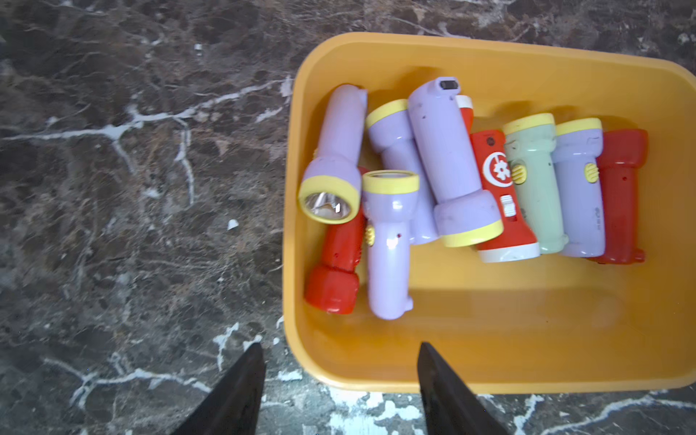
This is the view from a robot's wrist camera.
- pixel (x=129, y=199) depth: 23.6 cm
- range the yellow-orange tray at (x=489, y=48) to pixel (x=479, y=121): 7.9 cm
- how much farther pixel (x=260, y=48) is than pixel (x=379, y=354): 4.8 cm
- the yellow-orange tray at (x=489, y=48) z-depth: 19.1 cm
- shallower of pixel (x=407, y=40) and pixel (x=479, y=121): Pixel (x=407, y=40)
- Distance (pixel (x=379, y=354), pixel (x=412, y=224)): 10.7 cm
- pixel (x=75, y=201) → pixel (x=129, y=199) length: 5.0 cm
